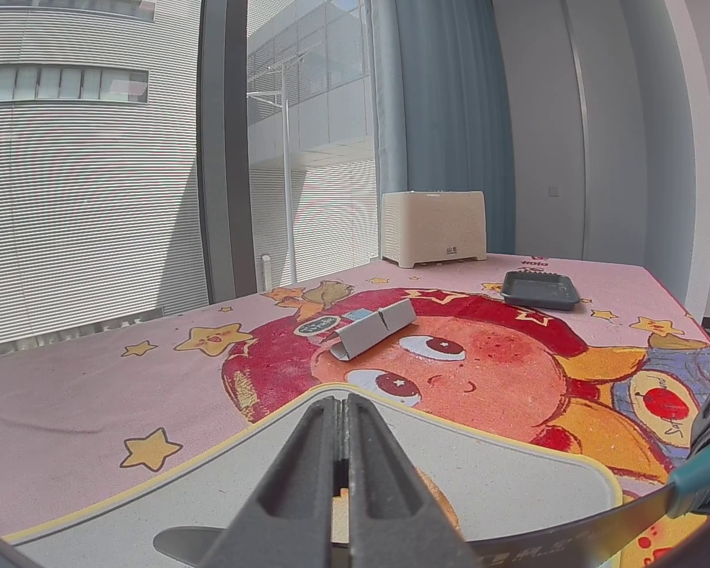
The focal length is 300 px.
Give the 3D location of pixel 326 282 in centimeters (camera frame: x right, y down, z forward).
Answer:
(-5.1, -0.2, 54.1)

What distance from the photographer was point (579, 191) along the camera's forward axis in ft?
7.137

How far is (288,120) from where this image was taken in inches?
35.80

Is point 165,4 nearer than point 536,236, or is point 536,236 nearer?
point 165,4

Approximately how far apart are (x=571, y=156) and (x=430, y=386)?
9.359 feet

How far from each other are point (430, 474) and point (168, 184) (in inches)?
33.41

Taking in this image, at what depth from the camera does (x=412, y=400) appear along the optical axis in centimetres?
20.9

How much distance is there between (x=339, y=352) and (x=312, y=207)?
34.07 inches

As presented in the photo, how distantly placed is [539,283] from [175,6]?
1.124 m

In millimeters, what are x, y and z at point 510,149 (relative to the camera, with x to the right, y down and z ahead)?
(1371, -1134, 2324)

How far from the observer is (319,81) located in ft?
3.193

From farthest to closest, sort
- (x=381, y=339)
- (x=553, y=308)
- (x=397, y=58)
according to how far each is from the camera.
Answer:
(x=397, y=58)
(x=553, y=308)
(x=381, y=339)

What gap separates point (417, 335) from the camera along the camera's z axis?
31.6 cm

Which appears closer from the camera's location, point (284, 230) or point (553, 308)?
point (553, 308)

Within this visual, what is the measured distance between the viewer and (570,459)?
133mm

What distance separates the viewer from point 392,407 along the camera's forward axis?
7.72 inches

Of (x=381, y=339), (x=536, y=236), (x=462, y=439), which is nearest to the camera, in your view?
(x=462, y=439)

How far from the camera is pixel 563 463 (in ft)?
0.431

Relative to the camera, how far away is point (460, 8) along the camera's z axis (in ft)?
4.593

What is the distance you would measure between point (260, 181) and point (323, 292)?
0.569 meters

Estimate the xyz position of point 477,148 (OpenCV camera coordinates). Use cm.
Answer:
(74.2, -78.9, 163.6)

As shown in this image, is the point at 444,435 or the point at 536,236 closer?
the point at 444,435
